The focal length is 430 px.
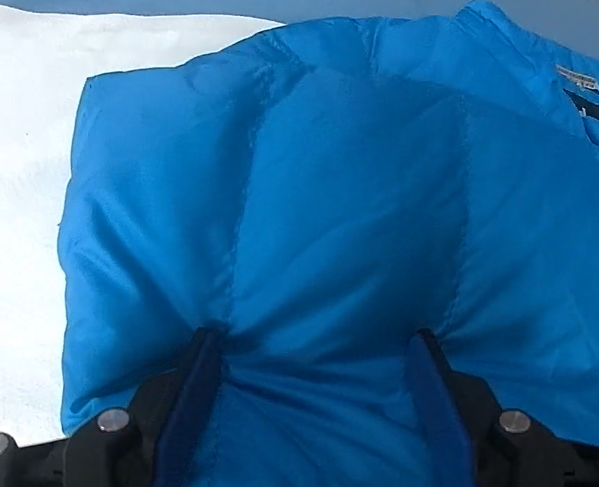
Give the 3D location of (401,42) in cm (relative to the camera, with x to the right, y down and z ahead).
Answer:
(5.2, -10.3, 19.6)

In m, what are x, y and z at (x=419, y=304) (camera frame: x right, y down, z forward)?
(0.033, 0.017, 0.113)

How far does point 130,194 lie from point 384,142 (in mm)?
75

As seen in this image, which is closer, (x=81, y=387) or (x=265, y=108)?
(x=81, y=387)

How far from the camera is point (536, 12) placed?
318 mm

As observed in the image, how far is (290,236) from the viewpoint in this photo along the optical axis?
113 mm

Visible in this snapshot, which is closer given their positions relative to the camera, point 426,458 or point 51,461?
point 51,461

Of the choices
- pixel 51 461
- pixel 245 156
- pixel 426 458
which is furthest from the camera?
pixel 245 156

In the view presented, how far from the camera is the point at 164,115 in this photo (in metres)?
0.121

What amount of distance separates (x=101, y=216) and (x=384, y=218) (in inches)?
3.11

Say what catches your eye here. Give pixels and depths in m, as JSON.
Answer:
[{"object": "bright blue puffer jacket", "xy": [447, 212], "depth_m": 0.119}]

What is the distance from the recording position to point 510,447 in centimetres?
6.5

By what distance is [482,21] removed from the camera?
0.718 feet

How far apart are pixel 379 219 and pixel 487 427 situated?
2.42 inches

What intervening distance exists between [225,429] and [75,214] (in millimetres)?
73

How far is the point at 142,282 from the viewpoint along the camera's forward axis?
0.107 m

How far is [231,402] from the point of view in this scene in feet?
0.340

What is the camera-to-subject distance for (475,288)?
0.115 m
